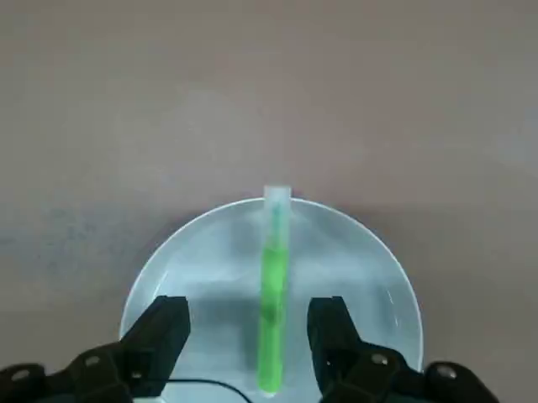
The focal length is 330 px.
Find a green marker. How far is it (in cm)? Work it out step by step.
Pixel: (271, 311)
Edge pixels: (260, 290), (286, 291)
Apparent size = sqrt((286 - 260)^2 + (291 - 290)^2) = 26 px
Actual size: about 1.6 cm
Distance from the camera = focal length * actual size / apparent size = 330 * 1.6 / 26 = 20.3 cm
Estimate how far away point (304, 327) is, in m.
0.212
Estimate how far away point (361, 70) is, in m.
0.214
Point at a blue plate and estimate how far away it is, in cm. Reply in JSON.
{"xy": [193, 260], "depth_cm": 20.6}
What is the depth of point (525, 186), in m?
0.222
